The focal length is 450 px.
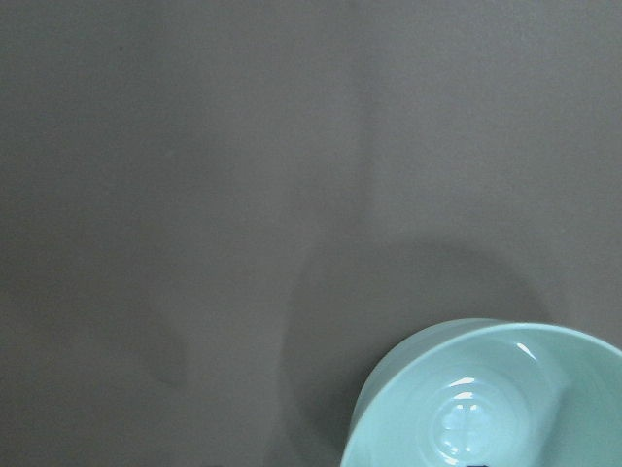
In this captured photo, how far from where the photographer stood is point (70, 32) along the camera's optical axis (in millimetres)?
175

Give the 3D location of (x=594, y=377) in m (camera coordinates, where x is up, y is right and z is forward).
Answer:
(-0.053, 0.106, 0.168)

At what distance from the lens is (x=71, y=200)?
0.182 meters

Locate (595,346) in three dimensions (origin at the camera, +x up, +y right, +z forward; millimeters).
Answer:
(-39, 99, 157)

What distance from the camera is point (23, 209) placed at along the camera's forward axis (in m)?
0.182

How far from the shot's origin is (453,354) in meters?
0.188

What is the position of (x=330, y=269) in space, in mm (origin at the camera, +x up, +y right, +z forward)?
(-14, 8, 188)

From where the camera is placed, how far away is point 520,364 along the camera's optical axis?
188 millimetres

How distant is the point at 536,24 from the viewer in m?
0.180

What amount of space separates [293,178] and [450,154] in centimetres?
6.4

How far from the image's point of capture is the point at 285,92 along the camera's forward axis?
0.180 metres

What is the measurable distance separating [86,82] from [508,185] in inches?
6.86

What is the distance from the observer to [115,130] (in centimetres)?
18.0

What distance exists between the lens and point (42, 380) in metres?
0.189

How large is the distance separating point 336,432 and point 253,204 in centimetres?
10.4

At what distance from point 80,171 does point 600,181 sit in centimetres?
21.2

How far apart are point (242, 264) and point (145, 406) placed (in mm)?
74
